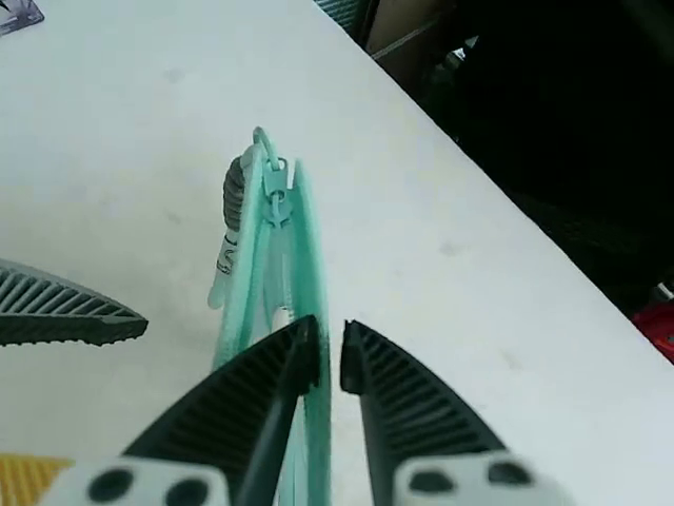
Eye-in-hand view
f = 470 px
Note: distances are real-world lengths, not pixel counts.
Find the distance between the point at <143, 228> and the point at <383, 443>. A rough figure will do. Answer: About 0.31 m
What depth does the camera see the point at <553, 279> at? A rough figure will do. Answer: About 0.47 m
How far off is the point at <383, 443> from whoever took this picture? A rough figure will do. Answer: About 0.09 m
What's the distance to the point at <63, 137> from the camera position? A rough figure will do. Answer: About 0.36 m
